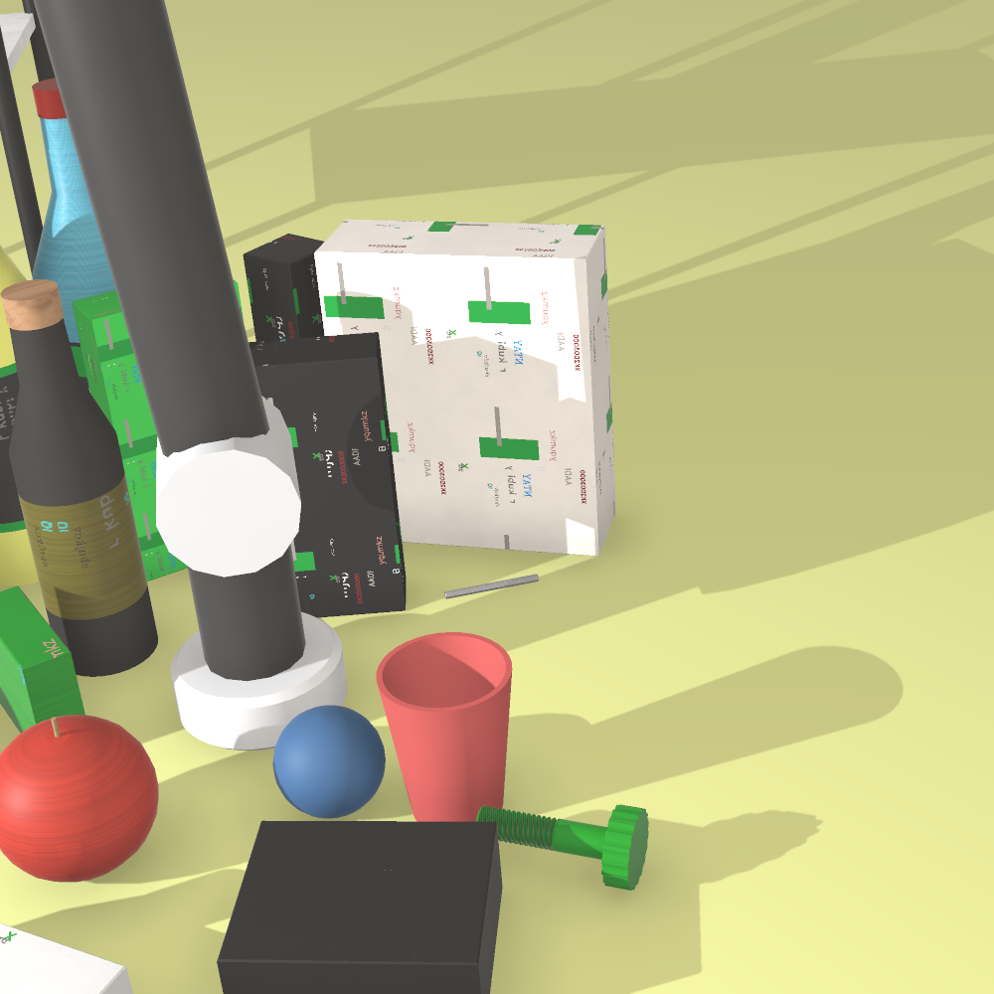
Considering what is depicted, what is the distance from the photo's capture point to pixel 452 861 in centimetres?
74.2

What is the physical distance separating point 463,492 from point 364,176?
79.3 cm

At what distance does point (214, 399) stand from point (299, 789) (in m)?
0.197

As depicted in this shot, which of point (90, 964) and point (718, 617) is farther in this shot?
point (718, 617)

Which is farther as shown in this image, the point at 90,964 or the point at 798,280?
the point at 798,280

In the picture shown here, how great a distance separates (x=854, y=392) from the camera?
1.223 meters

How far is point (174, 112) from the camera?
749 millimetres

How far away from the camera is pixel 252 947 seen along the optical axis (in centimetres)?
70.3

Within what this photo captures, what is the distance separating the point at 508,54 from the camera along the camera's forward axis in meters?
2.160

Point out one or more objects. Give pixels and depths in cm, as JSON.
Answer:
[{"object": "box", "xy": [34, 665], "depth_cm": 85.4}, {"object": "ball", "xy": [329, 761], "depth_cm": 80.5}]

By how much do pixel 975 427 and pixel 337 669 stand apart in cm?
51.7

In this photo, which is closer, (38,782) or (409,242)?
(38,782)

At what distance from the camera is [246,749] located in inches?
35.01

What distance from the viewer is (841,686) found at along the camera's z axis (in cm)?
90.6

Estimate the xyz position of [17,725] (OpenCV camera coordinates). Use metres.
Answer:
(-0.268, 0.127, 0.919)

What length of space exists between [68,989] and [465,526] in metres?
0.443

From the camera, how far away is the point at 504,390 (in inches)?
39.38

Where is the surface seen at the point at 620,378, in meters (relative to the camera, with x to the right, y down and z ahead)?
(0.096, -0.092, 1.271)
